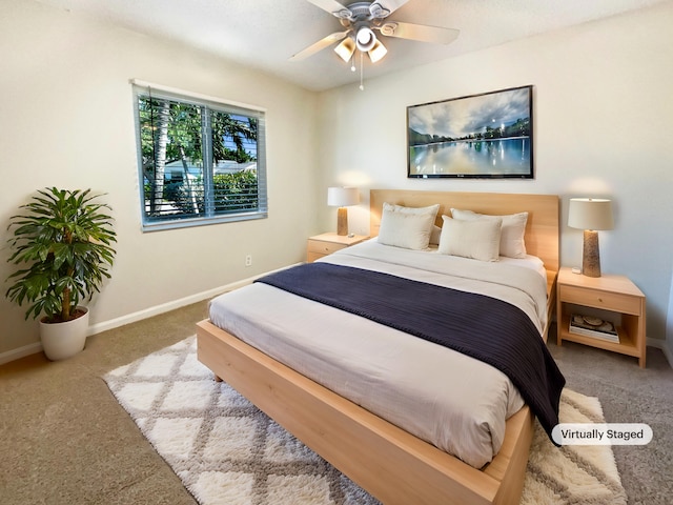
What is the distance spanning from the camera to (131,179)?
293 cm

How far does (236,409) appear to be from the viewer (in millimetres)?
1915

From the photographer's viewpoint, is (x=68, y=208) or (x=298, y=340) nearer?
(x=298, y=340)

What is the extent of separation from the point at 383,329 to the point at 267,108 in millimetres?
3272

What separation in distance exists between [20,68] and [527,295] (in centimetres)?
361

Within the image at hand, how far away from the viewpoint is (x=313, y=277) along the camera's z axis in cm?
234

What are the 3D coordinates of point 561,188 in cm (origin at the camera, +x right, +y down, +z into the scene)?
(189, -53, 286)

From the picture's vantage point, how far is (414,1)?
2230mm

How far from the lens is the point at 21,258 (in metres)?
2.19

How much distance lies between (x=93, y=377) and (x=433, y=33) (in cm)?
315

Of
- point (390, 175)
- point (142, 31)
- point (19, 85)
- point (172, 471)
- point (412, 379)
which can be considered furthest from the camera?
point (390, 175)

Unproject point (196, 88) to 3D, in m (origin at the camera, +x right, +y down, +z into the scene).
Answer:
(-1.35, -1.57, 3.27)

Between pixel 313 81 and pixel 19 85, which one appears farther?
pixel 313 81

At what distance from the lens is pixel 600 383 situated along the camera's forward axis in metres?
2.11

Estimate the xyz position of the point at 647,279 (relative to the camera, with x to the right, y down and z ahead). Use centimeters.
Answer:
(233, 20, 256)

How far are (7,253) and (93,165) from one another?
2.76 ft

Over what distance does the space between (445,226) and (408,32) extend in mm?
1516

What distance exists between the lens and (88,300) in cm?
277

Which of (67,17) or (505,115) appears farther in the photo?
(505,115)

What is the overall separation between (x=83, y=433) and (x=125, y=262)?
158cm

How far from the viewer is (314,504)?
53.7 inches

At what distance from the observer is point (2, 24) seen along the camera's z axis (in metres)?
2.22

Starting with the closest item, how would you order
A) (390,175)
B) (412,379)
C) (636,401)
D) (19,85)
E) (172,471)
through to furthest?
(412,379)
(172,471)
(636,401)
(19,85)
(390,175)
